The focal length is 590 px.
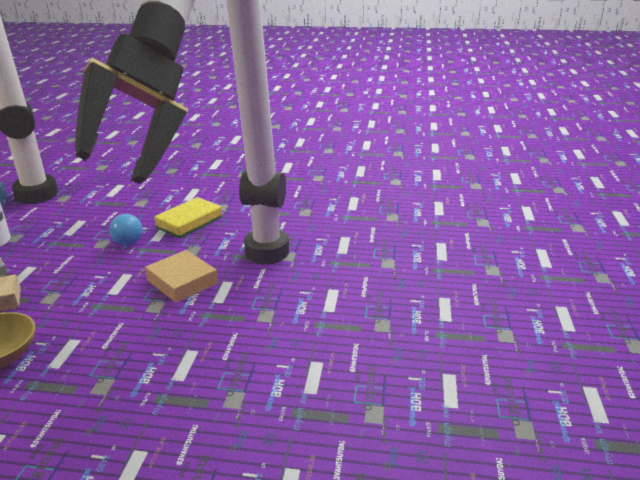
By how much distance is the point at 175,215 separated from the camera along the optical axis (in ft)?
3.640

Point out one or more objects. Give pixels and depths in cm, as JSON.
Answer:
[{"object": "sponge", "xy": [188, 217], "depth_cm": 110.2}, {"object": "box", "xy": [181, 275], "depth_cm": 92.5}]

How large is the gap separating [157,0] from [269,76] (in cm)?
163.9

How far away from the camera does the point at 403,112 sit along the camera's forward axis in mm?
1744

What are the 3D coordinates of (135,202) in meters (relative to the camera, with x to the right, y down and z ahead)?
(-0.385, -0.078, 1.222)

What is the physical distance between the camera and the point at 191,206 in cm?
114.3

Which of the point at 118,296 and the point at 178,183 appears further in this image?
the point at 178,183

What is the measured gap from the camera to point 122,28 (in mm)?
3066

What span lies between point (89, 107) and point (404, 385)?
49.2 cm

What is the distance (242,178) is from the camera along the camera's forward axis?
949mm

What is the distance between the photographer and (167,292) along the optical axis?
36.07 inches

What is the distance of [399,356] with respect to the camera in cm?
79.2

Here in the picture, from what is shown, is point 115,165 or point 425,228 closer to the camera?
point 425,228

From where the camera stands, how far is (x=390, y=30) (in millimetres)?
2931

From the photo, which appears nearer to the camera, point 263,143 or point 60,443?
point 60,443

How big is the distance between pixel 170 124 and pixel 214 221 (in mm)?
617

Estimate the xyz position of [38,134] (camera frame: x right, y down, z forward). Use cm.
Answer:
(-77.1, -28.9, 160.6)

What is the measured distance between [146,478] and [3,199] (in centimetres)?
83.2
